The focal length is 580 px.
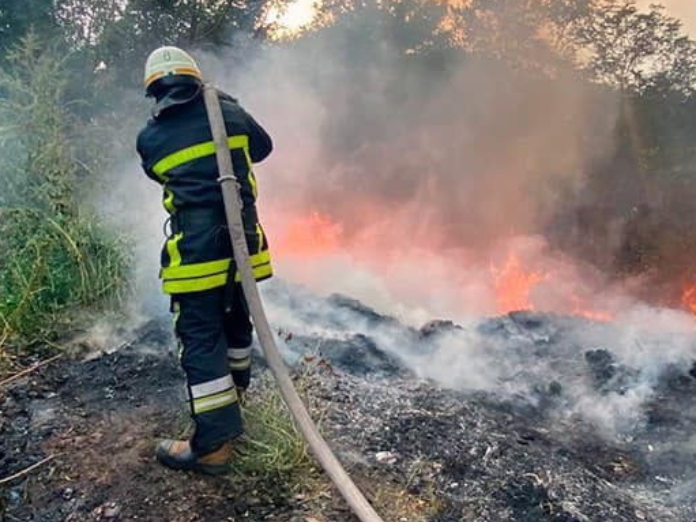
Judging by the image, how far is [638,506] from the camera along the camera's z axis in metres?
3.66

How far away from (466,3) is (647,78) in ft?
16.9

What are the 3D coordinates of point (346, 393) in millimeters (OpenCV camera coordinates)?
(1, 934, 4540)

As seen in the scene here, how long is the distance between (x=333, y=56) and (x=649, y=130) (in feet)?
24.6

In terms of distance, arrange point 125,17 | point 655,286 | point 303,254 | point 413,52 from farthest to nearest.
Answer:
point 413,52 > point 655,286 > point 303,254 > point 125,17

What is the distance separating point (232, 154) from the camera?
11.5 feet

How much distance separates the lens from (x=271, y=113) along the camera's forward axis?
10.9m

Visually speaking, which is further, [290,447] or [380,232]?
[380,232]

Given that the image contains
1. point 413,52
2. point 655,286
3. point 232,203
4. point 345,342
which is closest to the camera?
point 232,203

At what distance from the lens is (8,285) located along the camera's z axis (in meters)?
5.73

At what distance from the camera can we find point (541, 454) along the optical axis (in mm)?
4022

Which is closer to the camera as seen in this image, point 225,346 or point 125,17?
point 225,346

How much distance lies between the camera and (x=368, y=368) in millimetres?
5253

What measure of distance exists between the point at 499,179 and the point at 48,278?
1050cm

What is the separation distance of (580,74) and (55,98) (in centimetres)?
1173

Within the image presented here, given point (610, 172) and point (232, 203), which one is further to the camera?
point (610, 172)

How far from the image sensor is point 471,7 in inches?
589

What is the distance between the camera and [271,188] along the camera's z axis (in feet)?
38.0

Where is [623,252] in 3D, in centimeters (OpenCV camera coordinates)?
(607, -29, 1273)

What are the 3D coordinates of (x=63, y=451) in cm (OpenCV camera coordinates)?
(-169, 109, 374)

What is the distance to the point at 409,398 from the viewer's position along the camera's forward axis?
182 inches

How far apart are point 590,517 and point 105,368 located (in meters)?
3.60

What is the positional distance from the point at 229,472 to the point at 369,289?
227 inches
